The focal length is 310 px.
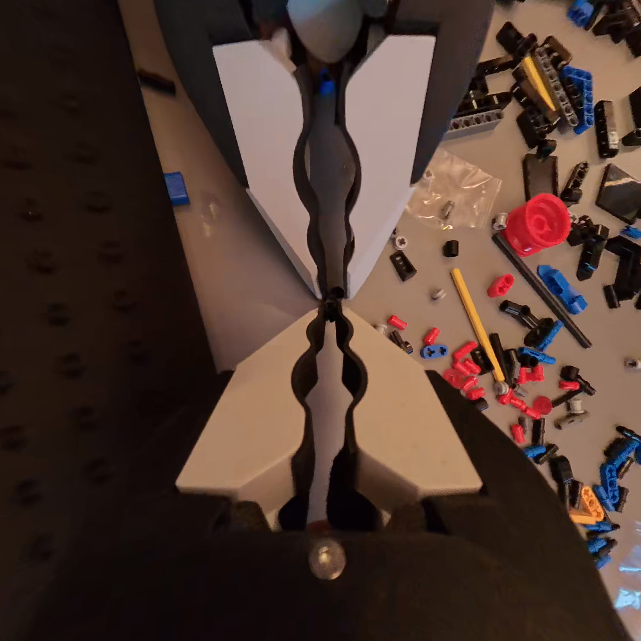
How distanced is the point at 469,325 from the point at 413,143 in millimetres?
114

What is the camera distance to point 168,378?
13.5cm

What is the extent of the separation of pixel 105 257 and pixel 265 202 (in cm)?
7.1

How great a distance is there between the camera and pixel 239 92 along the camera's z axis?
10.6cm

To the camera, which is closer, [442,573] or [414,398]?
[442,573]

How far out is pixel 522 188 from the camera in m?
0.204

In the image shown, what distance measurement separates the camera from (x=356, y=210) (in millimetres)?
126

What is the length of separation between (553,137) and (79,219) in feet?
0.914

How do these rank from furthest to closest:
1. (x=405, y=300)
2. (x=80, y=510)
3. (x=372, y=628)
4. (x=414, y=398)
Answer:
(x=405, y=300), (x=80, y=510), (x=414, y=398), (x=372, y=628)

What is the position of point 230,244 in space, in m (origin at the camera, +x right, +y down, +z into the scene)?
(-0.045, -0.038, 0.166)

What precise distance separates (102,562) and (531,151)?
0.279m

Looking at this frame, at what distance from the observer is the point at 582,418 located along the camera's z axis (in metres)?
0.185

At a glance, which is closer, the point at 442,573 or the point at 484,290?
the point at 442,573

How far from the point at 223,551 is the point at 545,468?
0.208 meters

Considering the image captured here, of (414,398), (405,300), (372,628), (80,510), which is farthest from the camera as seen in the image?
(405,300)

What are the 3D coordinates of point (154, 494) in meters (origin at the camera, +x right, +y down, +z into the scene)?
(-0.032, 0.034, 0.061)

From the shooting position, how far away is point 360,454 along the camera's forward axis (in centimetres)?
6.8

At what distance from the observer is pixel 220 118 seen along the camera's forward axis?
0.364 feet

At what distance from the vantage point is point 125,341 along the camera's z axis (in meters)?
0.133

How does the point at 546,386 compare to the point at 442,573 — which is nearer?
the point at 442,573

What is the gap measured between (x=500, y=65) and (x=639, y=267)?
15.9 centimetres

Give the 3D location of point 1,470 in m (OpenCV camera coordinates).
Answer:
(-0.118, 0.057, 0.118)

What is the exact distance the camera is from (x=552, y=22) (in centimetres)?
22.6
